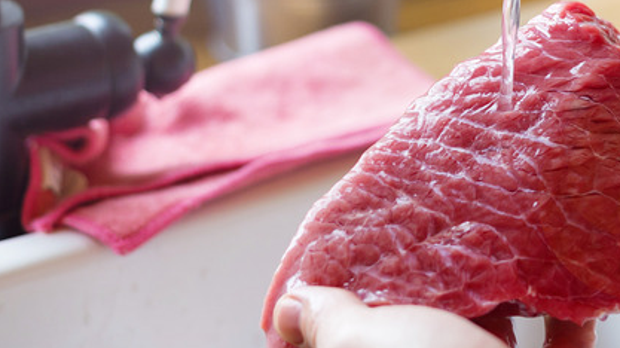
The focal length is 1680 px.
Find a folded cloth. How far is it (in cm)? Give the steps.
Location: (219, 136)
Endpoints: (23, 210), (412, 64)
Size in pixels = sqrt((412 - 23)^2 + (210 - 64)^2) = 415 px
Real size: about 22.0 cm
Depth = focal length * real size / size in pixels = 1680 * 22.0 / 415 = 89.1 cm
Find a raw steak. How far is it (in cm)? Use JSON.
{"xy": [540, 191], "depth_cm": 70.1}
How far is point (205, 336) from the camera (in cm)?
83.1
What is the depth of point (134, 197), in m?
0.83
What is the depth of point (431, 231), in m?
0.69
